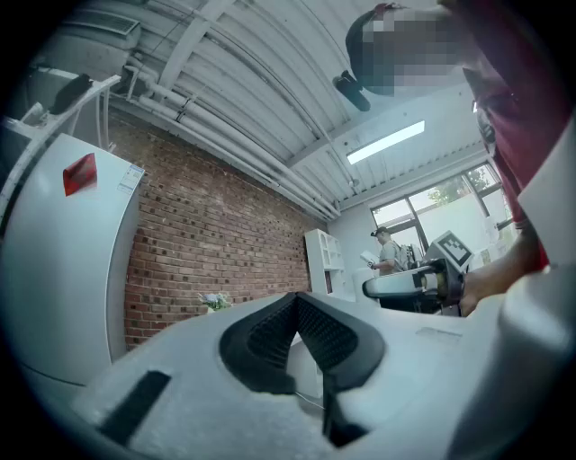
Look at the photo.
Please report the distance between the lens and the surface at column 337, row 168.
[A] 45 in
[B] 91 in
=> [B]
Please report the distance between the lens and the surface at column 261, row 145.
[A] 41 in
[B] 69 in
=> [B]
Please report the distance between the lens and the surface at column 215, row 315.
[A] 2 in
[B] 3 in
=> [B]
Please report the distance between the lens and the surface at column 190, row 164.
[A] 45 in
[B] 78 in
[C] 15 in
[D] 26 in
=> [A]
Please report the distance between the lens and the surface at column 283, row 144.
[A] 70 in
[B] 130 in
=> [A]
